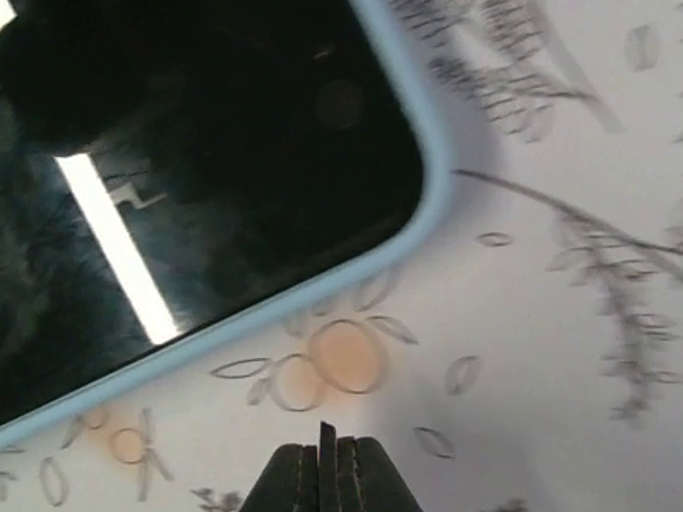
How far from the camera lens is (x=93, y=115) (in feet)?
0.324

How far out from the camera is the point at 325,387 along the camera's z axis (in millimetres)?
112

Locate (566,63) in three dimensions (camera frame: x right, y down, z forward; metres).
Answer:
(0.032, -0.028, 0.098)

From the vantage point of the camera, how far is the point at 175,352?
10.4 centimetres

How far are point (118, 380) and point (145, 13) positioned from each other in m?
0.056

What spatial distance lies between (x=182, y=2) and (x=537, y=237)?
2.46 inches

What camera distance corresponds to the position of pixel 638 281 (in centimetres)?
10.1

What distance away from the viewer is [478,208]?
103mm

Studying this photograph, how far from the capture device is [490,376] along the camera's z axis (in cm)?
10.7

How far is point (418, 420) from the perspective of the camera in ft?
0.362

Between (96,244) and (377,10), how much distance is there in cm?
5.4

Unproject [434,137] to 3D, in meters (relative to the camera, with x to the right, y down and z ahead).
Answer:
(0.013, -0.017, 0.096)

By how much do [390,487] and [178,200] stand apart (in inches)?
1.99

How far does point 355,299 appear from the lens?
109mm

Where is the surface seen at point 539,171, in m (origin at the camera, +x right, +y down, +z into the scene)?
(0.029, -0.013, 0.101)

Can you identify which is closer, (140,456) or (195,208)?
(195,208)

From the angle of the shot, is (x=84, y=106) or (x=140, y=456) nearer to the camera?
(x=84, y=106)

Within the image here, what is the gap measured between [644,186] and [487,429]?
0.044 metres

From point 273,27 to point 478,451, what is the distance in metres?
0.072

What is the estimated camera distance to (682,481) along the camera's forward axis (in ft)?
0.345
